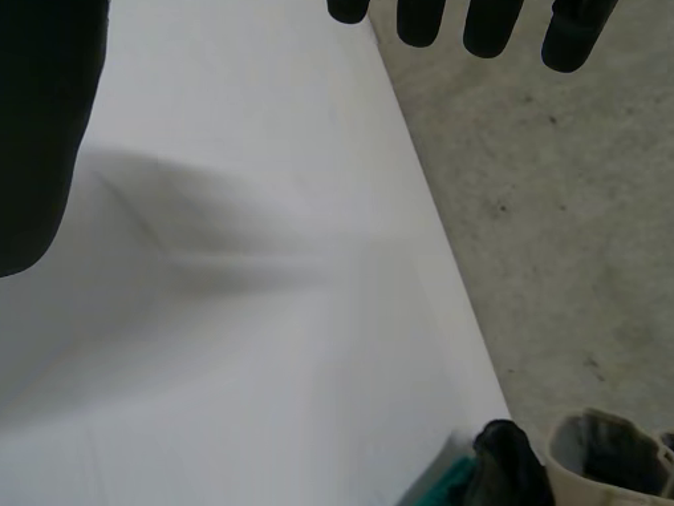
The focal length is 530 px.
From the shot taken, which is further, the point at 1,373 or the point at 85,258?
the point at 85,258

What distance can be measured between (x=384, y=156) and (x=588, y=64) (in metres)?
0.269

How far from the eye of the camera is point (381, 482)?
31.6cm

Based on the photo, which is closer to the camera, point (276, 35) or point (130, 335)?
point (130, 335)

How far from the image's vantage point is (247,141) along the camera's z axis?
320 mm

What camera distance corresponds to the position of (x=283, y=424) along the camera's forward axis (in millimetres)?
258

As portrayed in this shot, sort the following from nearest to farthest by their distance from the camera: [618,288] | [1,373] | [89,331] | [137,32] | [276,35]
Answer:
[1,373]
[89,331]
[137,32]
[276,35]
[618,288]

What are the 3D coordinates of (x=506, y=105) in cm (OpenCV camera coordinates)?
(20.8, -18.2, 64.1)

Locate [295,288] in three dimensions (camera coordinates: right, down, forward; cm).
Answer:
(-2.5, 2.1, 30.8)

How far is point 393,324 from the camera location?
0.415 meters

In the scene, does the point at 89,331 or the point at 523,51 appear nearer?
the point at 89,331

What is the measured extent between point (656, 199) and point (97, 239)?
57.2 centimetres

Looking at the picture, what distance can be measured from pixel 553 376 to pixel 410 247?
0.248m

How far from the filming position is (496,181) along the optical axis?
645mm

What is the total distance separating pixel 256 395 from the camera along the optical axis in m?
0.248

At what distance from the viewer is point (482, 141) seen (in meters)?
0.654

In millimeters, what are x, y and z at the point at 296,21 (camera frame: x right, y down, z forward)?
(-37, -210, 465)

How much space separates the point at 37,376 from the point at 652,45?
2.147 ft

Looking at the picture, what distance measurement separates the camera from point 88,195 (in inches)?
7.97

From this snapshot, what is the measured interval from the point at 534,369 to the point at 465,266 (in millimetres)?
145

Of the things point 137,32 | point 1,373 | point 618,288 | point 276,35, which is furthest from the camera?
point 618,288

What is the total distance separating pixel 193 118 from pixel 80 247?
11.3cm

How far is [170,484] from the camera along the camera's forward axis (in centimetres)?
19.1
